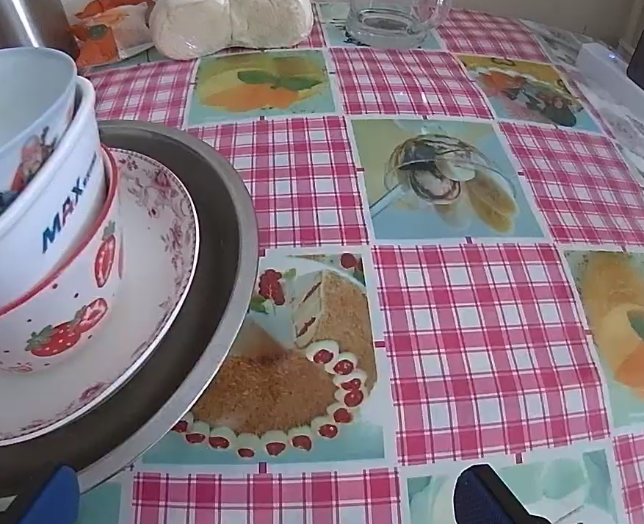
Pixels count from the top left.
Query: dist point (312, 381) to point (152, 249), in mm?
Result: 104
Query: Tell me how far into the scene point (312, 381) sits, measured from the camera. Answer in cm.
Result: 21.0
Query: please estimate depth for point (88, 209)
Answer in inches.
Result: 5.6
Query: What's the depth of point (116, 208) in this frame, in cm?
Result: 16.2
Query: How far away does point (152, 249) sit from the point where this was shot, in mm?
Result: 219
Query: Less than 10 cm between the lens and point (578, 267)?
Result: no
